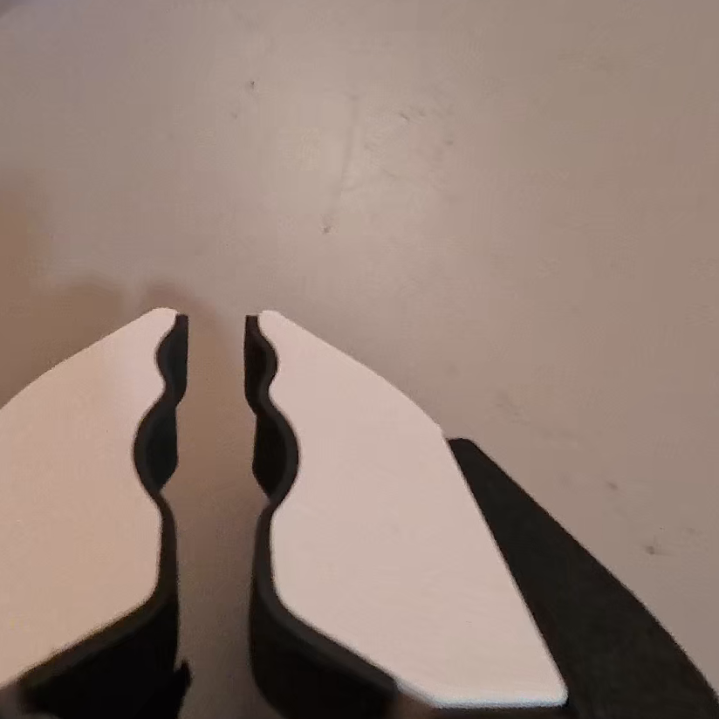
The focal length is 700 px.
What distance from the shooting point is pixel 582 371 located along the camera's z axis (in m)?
0.167

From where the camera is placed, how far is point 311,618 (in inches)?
2.83

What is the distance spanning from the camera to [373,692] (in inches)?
2.68

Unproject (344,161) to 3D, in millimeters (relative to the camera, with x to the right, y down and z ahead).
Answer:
(-7, -57, 207)

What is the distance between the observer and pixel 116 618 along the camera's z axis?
6.7 cm

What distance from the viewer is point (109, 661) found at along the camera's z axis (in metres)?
0.065

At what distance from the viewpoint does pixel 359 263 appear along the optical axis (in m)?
0.191

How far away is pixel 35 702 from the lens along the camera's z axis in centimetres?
6.0

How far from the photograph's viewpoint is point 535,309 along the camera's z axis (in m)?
0.176

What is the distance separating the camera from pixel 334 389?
0.352 feet
